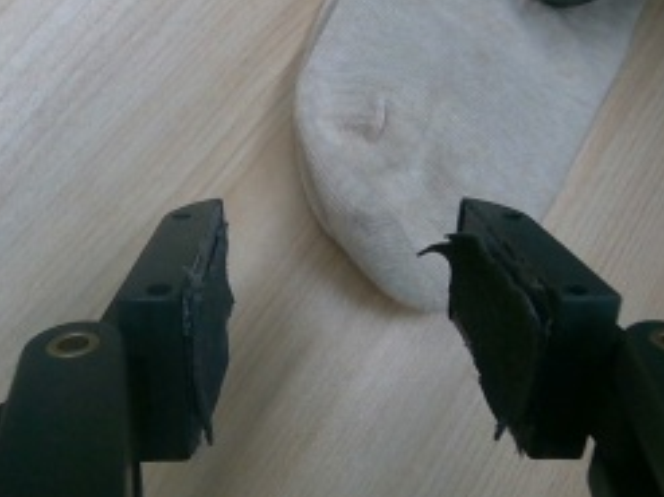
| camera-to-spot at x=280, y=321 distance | 6 inches |
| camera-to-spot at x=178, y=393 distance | 3 inches |
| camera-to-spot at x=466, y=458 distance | 6 inches |
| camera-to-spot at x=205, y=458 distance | 5 inches |
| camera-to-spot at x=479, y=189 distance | 7 inches |
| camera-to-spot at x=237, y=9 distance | 6 inches |
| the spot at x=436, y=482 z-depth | 6 inches |
